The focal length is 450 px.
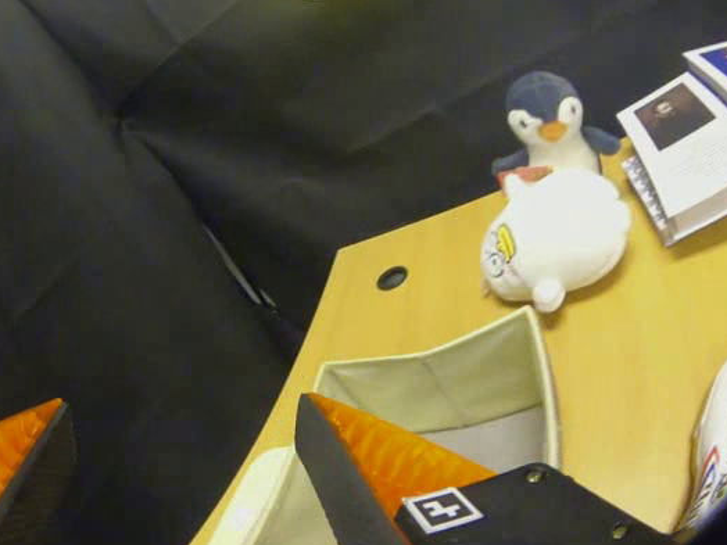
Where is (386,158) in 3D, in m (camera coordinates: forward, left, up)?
(0.842, -0.052, 0.239)

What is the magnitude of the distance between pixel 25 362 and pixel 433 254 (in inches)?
27.43

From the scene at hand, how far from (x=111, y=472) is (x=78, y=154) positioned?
28.69 inches

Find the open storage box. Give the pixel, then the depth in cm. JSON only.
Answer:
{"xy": [461, 404], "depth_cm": 39.4}

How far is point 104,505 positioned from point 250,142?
87.9 cm

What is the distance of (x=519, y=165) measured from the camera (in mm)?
577

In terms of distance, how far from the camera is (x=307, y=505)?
0.30 m

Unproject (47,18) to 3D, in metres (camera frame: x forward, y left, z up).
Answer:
(0.677, 0.644, 0.660)

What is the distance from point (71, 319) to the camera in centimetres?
67.8

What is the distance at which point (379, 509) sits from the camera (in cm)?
9.3

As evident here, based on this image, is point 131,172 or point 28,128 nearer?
point 28,128

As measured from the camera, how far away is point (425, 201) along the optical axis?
0.89m

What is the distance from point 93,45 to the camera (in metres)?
0.73

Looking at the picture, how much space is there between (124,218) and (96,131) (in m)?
0.23

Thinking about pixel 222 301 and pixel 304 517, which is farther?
pixel 222 301

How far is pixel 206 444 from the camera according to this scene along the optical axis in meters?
0.87

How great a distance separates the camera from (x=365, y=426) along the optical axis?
0.14 meters

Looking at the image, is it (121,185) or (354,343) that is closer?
(354,343)
